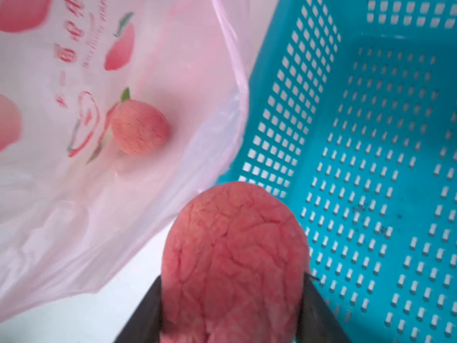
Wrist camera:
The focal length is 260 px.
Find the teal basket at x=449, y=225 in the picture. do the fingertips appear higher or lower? lower
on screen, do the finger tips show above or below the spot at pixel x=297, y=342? above
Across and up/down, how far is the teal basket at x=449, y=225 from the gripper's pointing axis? right by 173 mm, down by 59 mm
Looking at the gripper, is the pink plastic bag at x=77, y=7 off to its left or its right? left
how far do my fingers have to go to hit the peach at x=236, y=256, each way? right by 1 mm, up by 26 mm, back by 9 mm
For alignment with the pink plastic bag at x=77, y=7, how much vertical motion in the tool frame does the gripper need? up by 86 mm
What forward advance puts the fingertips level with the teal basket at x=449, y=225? roughly 96 mm
